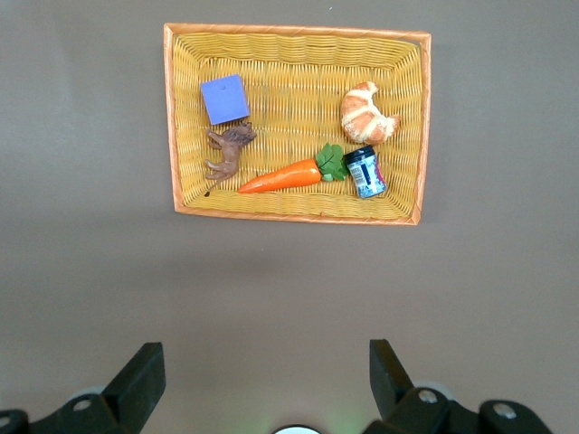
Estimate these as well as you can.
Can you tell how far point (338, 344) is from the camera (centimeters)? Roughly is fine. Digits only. 65
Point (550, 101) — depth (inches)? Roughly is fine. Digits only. 22
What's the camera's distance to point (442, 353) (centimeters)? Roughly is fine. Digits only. 65
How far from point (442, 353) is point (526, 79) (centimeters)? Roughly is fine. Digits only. 49
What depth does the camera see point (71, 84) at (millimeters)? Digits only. 587
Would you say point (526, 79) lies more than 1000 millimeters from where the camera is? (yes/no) No.
